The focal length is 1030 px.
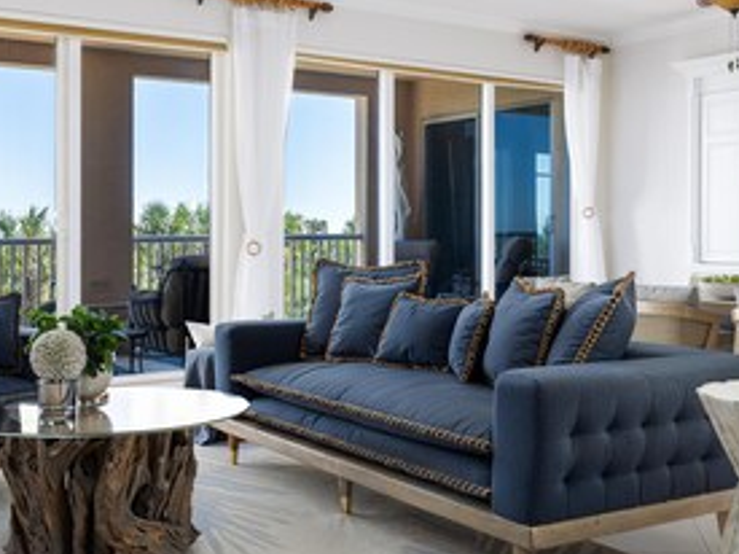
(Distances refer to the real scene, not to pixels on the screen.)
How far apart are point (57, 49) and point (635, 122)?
4.50m

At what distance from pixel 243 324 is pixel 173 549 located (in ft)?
5.04

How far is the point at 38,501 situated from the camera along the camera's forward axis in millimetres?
3252

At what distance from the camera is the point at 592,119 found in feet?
26.7

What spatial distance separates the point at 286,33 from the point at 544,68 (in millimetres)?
2399

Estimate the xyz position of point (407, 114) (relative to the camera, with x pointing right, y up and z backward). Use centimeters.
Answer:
(28, 122, -765)

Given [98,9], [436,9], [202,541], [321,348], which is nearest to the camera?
[202,541]

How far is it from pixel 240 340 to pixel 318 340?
1.17ft

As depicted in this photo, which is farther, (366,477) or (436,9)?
(436,9)

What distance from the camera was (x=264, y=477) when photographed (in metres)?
4.48

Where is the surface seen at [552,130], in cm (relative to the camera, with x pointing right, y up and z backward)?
(149, 120, -832)

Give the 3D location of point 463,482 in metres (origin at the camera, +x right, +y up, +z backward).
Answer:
(0.29, -0.63, -3.20)

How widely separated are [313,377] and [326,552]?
907 mm

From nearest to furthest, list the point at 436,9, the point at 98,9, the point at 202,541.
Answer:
the point at 202,541 → the point at 98,9 → the point at 436,9

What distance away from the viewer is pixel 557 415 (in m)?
2.92

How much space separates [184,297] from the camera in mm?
6584

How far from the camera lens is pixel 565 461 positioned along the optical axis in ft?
9.69

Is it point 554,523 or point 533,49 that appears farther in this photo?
point 533,49

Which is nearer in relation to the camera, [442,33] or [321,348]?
[321,348]

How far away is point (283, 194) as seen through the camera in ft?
21.9

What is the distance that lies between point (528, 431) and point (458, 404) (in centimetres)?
52

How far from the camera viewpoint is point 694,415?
324 cm

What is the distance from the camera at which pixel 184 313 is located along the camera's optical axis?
661 cm
